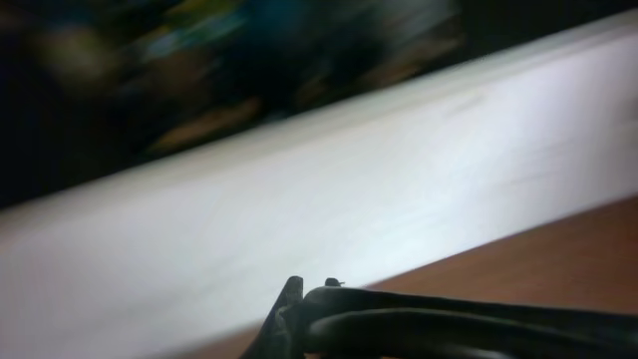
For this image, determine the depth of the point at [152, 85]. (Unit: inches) about 24.6 inches
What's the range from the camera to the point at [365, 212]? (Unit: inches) about 25.4 inches
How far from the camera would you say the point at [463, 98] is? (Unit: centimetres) about 59.0 centimetres
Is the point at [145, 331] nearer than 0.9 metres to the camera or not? yes
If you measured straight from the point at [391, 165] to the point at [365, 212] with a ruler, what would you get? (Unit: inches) about 4.3 inches
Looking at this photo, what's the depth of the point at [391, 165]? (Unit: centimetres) about 61.6 centimetres
